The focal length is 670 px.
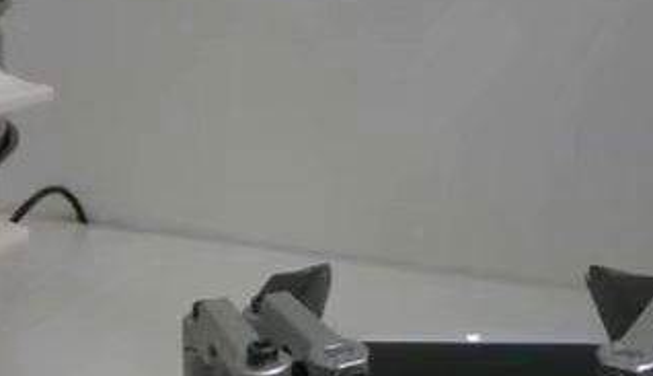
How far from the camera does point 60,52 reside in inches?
24.98

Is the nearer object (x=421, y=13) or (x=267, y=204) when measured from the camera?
(x=421, y=13)

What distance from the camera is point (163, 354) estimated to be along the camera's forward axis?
46.4 centimetres

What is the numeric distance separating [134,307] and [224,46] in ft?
0.735

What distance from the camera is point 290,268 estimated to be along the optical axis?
1.958 ft

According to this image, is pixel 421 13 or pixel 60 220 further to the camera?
pixel 60 220

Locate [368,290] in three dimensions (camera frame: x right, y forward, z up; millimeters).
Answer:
(36, 556, -82)

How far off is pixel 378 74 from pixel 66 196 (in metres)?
0.315

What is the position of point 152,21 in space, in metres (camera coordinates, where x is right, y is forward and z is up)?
(-0.149, 0.604, 0.146)

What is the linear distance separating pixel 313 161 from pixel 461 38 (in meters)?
0.168

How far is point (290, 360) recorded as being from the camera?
15.4 centimetres

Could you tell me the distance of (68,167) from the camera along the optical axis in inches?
26.13

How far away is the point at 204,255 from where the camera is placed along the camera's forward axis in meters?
0.615

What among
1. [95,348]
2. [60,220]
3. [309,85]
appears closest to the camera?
[95,348]

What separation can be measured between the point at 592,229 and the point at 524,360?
42.5 centimetres

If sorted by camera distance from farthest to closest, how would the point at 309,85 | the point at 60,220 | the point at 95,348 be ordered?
the point at 60,220
the point at 309,85
the point at 95,348

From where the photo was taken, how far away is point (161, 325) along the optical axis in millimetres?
499

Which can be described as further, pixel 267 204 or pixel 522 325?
pixel 267 204

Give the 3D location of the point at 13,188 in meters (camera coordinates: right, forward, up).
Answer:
(-0.289, 0.683, 0.003)

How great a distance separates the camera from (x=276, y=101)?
59.3cm

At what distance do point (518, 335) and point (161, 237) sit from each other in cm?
33.4

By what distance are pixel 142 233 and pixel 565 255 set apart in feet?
1.255

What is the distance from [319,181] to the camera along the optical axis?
60.2 cm
